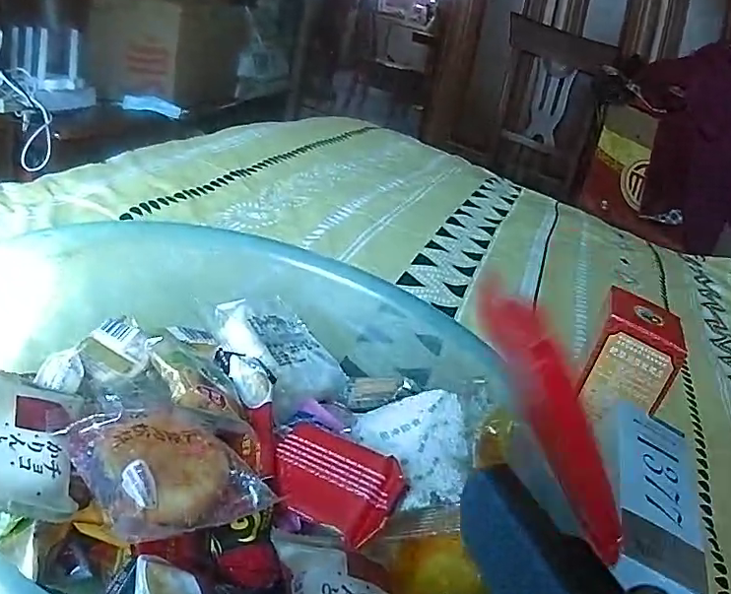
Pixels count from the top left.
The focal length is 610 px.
* **nearest pick (the surface at 11,398, the surface at 638,389):** The surface at 11,398.
* **the surface at 174,197 vs the surface at 663,265 nearer:** The surface at 174,197.
* **less depth (the surface at 439,283 vs the surface at 144,426):** The surface at 144,426.
* **point-to-point distance the surface at 194,214–the surface at 638,389:** 55 centimeters.
